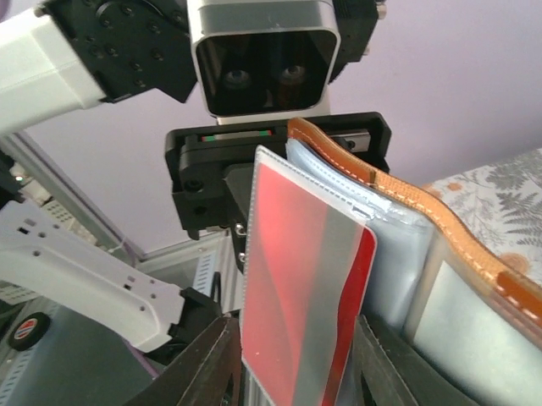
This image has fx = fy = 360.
Looking at the spot at pixel (x=235, y=71) and the spot at pixel (x=150, y=244), the one further back is the spot at pixel (x=150, y=244).
Looking at the spot at pixel (x=323, y=314) and the spot at pixel (x=457, y=238), the one further back is the spot at pixel (x=323, y=314).
Looking at the spot at pixel (x=518, y=121) and the sleeved card at (x=298, y=279), the one further back is the spot at pixel (x=518, y=121).
Looking at the spot at pixel (x=129, y=216) and the spot at pixel (x=32, y=81), the one further back is the spot at pixel (x=129, y=216).
Measured in 3D, the distance from the spot at pixel (x=235, y=71) to the spot at pixel (x=323, y=314) is 0.08 meters.
